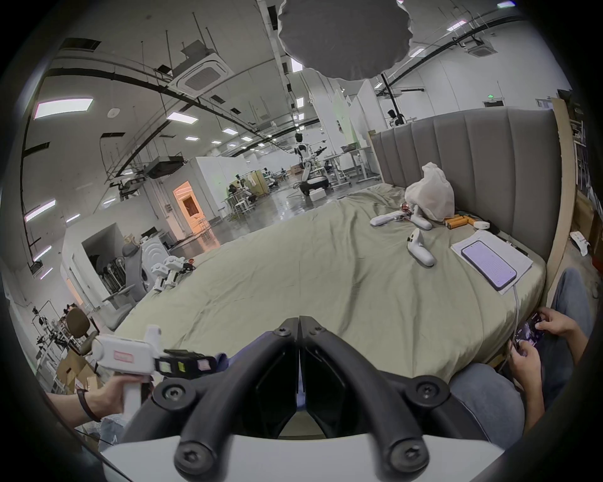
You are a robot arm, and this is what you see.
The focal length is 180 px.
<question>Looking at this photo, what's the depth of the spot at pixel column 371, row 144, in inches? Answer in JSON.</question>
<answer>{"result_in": 41.3}</answer>
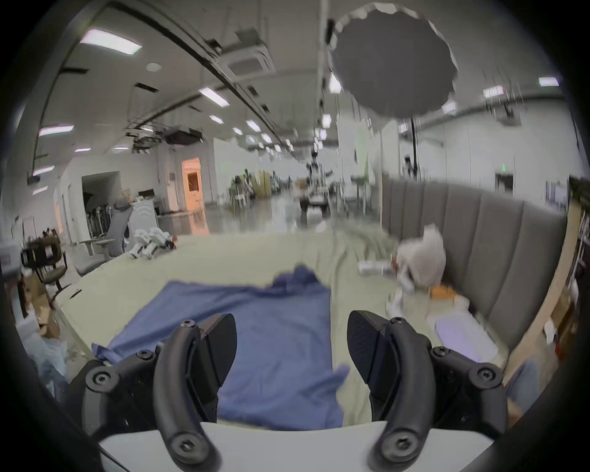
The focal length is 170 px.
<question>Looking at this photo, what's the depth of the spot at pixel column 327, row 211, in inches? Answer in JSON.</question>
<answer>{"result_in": 164.1}</answer>
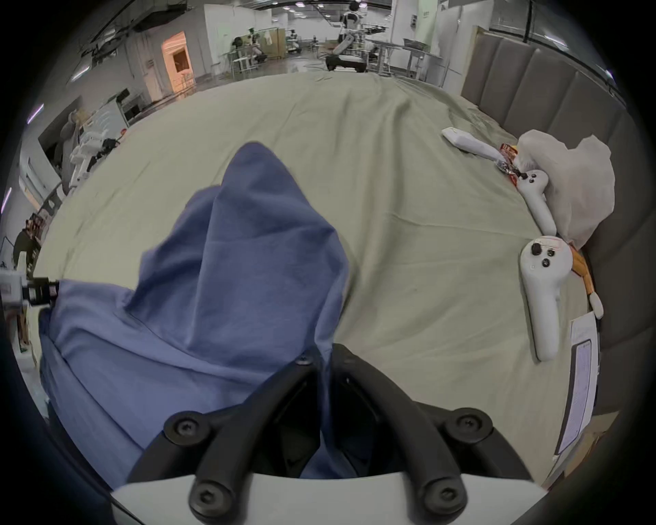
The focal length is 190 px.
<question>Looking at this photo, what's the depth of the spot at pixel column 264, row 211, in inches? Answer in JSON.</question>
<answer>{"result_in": 5.8}</answer>
